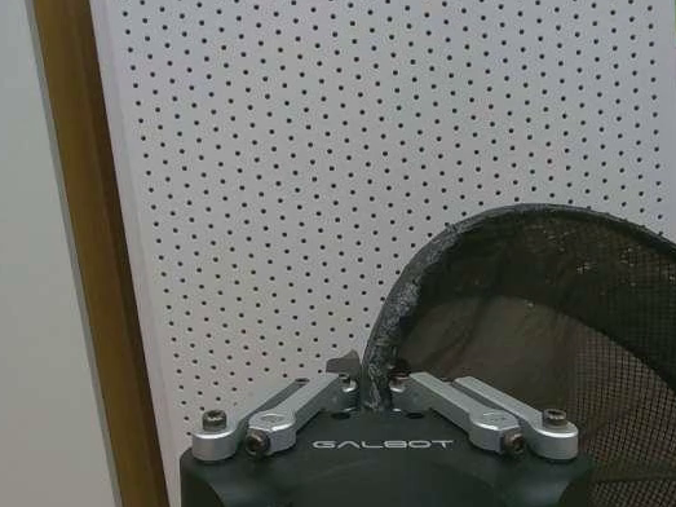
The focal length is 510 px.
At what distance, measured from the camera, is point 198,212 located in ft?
1.577

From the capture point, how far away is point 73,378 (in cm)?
53.7

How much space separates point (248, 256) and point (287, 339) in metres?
0.088

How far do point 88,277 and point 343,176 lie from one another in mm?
293

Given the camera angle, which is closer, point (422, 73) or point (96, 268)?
point (422, 73)

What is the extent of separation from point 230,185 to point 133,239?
114mm

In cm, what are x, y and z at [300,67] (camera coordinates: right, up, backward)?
(-3.4, 16.8, -46.2)

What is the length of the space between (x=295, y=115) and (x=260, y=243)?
12.3cm

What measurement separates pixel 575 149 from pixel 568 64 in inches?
3.07

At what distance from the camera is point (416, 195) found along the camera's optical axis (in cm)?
47.8

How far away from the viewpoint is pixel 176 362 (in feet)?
1.640

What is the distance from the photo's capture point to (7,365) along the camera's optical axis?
0.533 m

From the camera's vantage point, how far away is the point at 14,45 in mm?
499

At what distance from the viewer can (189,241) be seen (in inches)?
19.10

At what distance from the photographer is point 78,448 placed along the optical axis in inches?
21.35

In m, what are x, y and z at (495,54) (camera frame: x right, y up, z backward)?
(0.144, 0.181, -0.463)

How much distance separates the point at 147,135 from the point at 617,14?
445mm

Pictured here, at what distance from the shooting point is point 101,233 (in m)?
0.557

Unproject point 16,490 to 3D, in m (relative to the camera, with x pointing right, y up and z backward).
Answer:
(-0.346, -0.255, -0.548)

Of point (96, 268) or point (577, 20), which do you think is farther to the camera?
point (96, 268)
